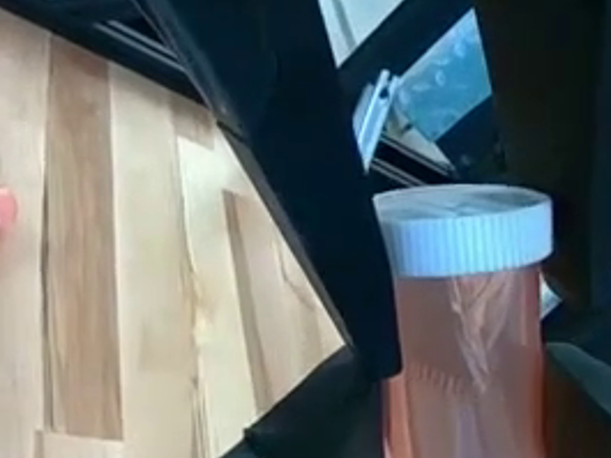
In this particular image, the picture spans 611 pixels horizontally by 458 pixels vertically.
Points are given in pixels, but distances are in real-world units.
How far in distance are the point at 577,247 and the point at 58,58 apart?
1.664 feet

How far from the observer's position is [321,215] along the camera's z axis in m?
0.08

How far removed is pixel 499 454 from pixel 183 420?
0.34 m

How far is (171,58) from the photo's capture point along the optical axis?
1.974ft

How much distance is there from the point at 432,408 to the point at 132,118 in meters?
0.49

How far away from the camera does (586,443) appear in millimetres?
82

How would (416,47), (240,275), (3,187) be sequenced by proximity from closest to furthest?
(3,187) → (240,275) → (416,47)

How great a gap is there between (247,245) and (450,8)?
247 mm

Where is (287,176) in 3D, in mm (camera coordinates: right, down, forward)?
(-2, -5, 76)

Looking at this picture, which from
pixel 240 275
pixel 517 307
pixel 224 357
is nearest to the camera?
pixel 517 307

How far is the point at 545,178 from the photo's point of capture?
0.10 metres

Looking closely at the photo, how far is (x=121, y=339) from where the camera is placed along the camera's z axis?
1.395 ft

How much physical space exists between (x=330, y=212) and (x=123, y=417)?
343 millimetres

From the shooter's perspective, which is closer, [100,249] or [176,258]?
[100,249]

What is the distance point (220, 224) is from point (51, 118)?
129 mm

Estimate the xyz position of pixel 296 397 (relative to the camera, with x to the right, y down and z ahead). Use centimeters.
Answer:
(-0.1, 1.9, 8.4)

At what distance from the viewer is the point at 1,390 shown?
1.189 ft

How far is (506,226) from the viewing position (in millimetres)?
89

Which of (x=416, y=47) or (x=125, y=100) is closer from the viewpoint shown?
(x=125, y=100)

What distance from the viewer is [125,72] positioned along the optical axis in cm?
58.7

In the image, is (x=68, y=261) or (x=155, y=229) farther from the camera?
(x=155, y=229)

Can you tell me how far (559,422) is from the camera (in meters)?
0.09

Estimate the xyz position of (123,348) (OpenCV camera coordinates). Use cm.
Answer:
(-9.8, 6.6, 42.2)
